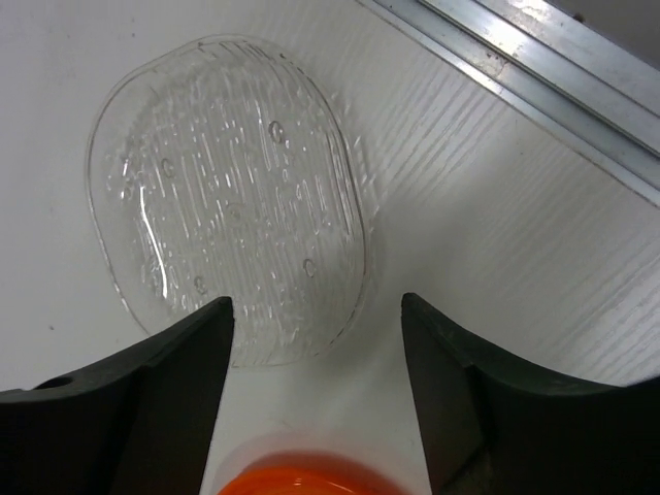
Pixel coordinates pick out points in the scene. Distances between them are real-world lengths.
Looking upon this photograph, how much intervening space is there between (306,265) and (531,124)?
0.11 metres

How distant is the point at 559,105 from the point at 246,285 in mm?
153

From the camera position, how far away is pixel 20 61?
0.745ft

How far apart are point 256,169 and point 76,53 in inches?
4.77

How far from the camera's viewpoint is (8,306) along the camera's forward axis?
282 millimetres

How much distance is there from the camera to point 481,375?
0.243 ft

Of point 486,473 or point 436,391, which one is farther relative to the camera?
point 436,391

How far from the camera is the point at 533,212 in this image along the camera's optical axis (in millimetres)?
150

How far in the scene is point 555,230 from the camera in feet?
0.49

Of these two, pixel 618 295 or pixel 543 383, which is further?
pixel 618 295

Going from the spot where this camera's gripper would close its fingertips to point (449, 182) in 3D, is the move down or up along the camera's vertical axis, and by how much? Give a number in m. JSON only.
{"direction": "up", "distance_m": 0.046}

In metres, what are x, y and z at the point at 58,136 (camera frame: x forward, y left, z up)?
(0.229, 0.156, 0.065)

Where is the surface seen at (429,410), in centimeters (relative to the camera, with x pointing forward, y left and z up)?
(10.8, -2.6, -4.3)

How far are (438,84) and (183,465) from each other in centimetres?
14.8

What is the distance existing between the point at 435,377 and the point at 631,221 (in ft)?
0.32

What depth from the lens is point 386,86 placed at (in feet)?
0.52

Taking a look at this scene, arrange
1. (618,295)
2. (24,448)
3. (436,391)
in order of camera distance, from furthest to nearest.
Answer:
(618,295) → (436,391) → (24,448)

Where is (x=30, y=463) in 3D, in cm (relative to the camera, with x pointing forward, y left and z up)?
(5.4, 4.0, -2.8)

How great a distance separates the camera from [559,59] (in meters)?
0.14

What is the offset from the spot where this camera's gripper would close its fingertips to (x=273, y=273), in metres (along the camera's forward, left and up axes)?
(0.047, 0.023, 0.008)

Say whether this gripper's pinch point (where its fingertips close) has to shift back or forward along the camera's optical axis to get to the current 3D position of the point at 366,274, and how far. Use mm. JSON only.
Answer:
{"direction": "forward", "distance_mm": 30}

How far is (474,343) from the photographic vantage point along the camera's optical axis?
9.4 centimetres

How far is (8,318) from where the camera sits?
285mm

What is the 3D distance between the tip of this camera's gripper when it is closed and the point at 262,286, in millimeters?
59

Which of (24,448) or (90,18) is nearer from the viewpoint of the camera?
(24,448)

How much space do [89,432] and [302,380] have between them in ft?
0.49

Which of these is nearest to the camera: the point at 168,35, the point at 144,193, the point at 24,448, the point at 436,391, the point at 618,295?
the point at 24,448
